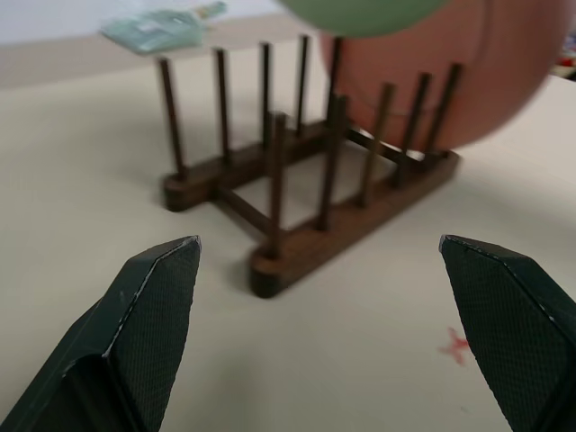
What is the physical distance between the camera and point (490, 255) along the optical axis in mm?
80

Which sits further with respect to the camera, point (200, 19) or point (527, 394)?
point (200, 19)

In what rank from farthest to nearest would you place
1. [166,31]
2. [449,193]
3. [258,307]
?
1. [166,31]
2. [449,193]
3. [258,307]

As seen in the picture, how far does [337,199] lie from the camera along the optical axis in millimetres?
269

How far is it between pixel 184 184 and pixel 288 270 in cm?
10.2

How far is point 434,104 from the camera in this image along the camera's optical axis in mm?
259

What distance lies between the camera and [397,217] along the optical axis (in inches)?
9.99

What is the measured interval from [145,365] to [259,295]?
12.4cm

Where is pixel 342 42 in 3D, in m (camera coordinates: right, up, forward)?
(0.043, 0.143, 0.287)

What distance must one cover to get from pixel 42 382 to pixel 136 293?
1.9 centimetres

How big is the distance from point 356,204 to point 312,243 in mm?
50

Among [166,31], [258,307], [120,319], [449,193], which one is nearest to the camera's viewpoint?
[120,319]

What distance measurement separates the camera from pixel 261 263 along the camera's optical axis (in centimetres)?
18.8

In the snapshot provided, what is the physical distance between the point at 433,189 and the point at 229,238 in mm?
167

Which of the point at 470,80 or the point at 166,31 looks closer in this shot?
the point at 470,80

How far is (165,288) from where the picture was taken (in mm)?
78

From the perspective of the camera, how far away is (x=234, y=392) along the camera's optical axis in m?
0.132

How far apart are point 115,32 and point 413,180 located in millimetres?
567

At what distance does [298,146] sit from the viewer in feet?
0.984

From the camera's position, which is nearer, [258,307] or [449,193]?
[258,307]

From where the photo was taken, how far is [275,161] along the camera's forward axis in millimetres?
159

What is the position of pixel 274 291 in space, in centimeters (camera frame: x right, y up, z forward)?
(-0.8, -3.9, 18.9)

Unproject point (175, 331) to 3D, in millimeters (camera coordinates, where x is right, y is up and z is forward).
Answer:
(-26, -26, 82)
